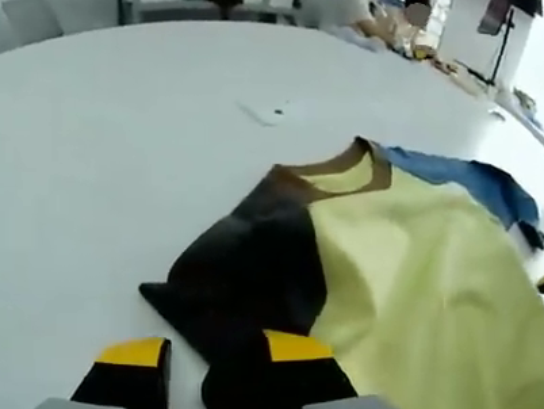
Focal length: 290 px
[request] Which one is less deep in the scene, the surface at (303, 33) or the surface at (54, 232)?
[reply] That would be the surface at (54, 232).
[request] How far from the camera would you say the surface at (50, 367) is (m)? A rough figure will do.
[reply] I'd estimate 0.09 metres.
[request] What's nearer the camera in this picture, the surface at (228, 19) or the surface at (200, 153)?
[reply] It looks like the surface at (200, 153) is nearer.
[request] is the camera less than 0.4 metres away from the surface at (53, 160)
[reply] Yes
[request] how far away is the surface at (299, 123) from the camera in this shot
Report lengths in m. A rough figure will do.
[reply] 0.31 metres or so.
